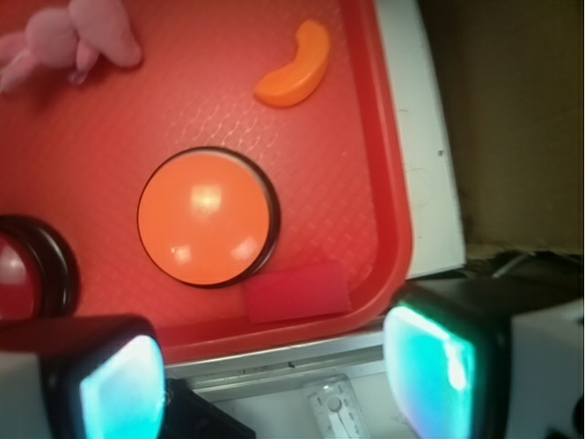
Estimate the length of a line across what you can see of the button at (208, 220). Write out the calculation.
Actual size ≈ 7.8 cm
Edge pixels: (208, 147), (208, 287)
Apparent size = 287 - 147 = 140 px
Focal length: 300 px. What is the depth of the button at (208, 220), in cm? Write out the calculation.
Depth = focal length × actual size / apparent size = 300 × 7.8 / 140 = 16.7 cm
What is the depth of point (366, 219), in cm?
21.1
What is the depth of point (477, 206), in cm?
20.8
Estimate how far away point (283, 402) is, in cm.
20.4
